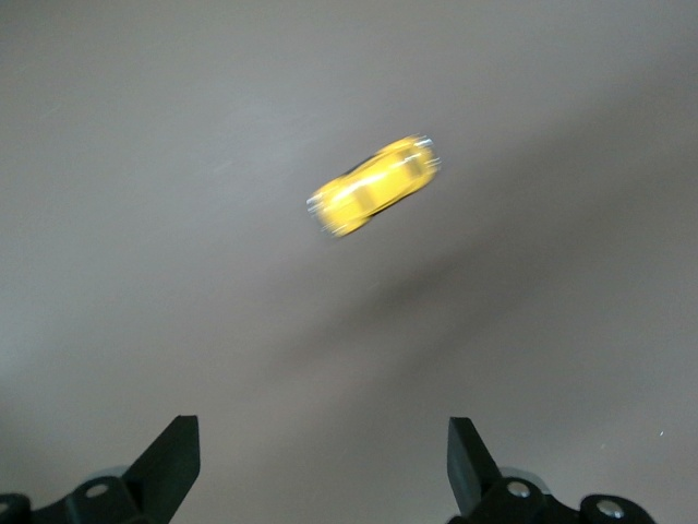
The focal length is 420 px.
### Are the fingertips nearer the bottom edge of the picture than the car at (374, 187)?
Yes.

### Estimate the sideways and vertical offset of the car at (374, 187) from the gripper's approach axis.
Right: 2.9 centimeters and up: 11.3 centimeters.

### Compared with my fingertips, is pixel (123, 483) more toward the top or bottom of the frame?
Bottom.

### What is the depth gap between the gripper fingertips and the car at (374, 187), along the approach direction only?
Approximately 21.1 centimeters.

